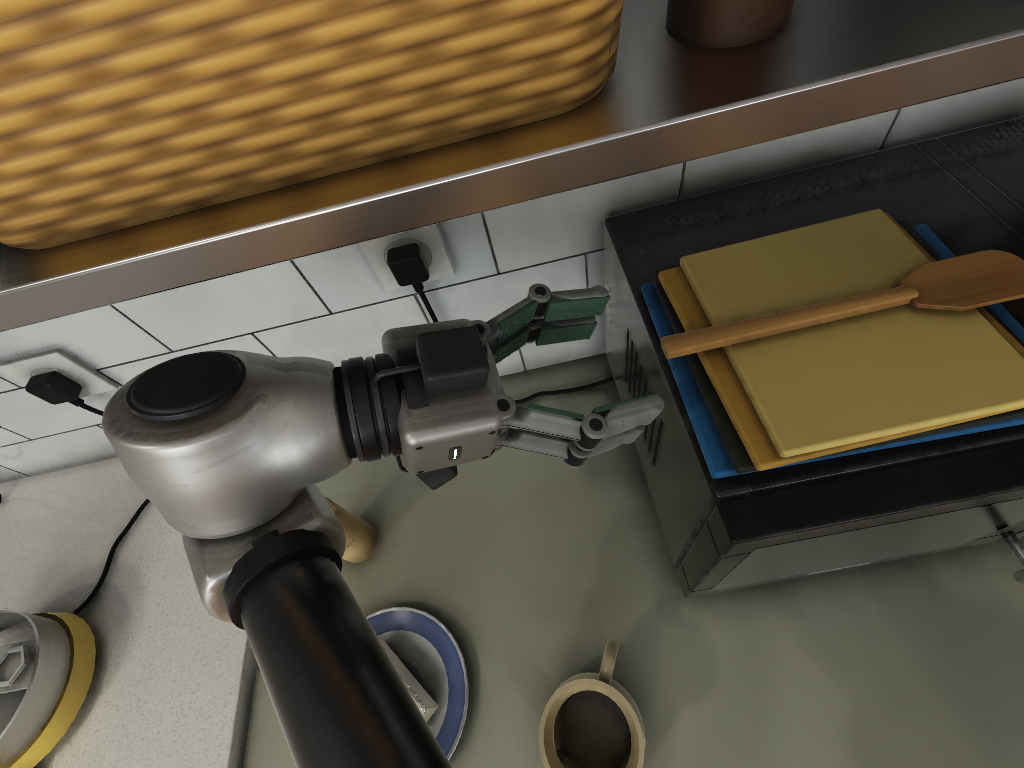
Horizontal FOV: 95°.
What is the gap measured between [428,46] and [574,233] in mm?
384

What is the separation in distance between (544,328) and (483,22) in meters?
0.211

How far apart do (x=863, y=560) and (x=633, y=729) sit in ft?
0.927

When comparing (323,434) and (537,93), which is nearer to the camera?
(537,93)

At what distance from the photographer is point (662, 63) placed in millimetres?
198

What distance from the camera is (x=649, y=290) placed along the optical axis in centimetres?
42.5

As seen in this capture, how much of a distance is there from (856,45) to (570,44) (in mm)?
113

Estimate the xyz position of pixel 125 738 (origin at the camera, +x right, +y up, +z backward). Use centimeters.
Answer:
(-44.4, -40.7, -53.9)

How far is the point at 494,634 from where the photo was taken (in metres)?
0.547

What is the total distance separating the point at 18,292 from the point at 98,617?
25.49 inches

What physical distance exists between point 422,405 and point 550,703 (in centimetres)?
30.4

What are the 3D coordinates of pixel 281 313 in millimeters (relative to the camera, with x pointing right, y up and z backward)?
(-275, 84, -561)

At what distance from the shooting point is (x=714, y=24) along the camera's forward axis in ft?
0.626

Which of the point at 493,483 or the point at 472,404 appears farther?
the point at 493,483

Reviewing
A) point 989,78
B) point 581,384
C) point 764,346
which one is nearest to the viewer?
point 989,78

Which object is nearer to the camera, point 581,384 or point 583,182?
point 583,182

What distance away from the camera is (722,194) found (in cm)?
48.7

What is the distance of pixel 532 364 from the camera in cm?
72.1

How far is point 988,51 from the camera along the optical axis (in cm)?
17.2

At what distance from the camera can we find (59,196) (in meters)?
0.182

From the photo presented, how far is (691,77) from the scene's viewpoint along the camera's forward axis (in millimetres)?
189

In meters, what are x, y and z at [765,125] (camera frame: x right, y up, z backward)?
(0.099, 0.101, -0.183)

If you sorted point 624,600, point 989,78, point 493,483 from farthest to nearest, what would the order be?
point 493,483
point 624,600
point 989,78
